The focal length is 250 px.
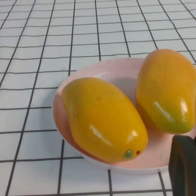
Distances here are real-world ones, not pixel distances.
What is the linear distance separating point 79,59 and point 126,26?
0.138 meters

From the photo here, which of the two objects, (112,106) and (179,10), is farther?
(179,10)

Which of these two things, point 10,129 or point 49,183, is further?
point 10,129

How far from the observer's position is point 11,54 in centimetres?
41.6

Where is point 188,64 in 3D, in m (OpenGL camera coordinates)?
(0.098, 0.037, -0.270)

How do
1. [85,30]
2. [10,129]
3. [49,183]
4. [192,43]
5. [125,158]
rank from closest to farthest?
[125,158] < [49,183] < [10,129] < [192,43] < [85,30]

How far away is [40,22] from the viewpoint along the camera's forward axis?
508mm

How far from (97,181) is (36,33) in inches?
13.19

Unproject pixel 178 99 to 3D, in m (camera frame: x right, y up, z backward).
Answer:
(0.074, -0.002, -0.227)

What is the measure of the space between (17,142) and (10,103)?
7.1 centimetres

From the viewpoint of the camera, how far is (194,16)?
0.498 m

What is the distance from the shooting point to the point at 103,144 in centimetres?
20.8

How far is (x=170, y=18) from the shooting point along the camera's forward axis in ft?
1.624

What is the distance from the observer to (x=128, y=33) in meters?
0.457

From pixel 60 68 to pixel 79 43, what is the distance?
7.9cm

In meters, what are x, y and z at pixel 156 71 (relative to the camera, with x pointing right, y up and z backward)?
(0.061, 0.027, -0.255)

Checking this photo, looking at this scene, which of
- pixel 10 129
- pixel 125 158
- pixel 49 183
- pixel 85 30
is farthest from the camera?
pixel 85 30

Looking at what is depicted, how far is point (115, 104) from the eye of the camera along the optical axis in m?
0.226

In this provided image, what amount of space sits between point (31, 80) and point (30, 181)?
0.540ft

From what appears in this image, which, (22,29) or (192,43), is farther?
(22,29)

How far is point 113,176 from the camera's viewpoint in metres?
0.239

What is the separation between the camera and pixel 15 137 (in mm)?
281

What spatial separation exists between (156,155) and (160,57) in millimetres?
105
